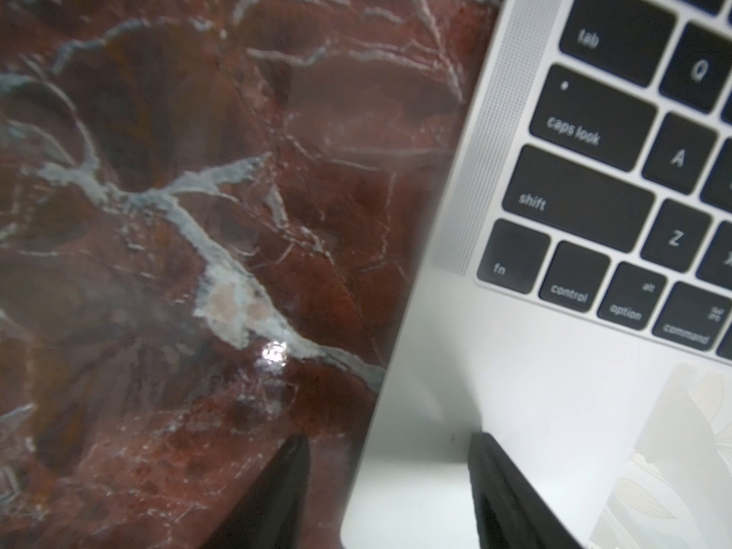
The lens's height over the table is 90mm.
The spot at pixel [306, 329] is 0mm above the table.
